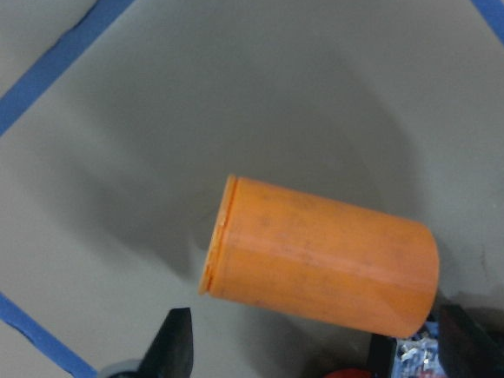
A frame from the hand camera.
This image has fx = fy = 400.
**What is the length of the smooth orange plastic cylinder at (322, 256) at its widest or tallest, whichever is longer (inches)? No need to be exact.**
3

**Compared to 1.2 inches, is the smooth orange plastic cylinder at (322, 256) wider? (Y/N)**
Y

